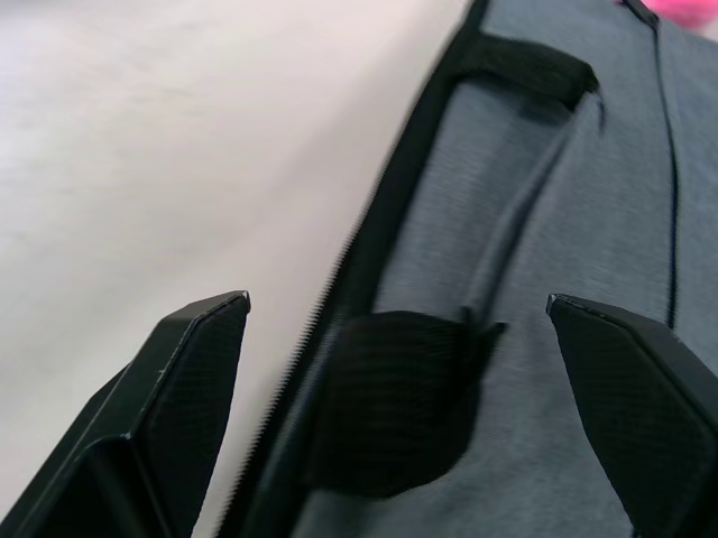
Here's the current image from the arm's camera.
Q: Okay, pixel (475, 116) versus pixel (665, 374): which one's closer to the camera? Return JSON.
A: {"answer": "pixel (665, 374)"}
Q: Distance of pixel (451, 516) from the lens, in cm? Return JSON.
A: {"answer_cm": 9.8}
Q: What is the depth separation between pixel (313, 390) and pixel (680, 303), the farther of the two, in cm? Return JSON.
A: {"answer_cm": 3.1}
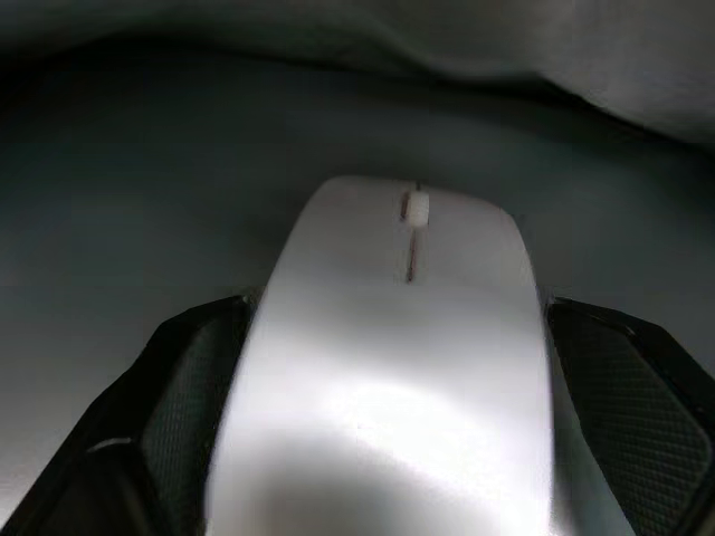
Q: Distance of pixel (666, 342) from the lens, in cm? Return JSON.
A: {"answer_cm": 7.4}
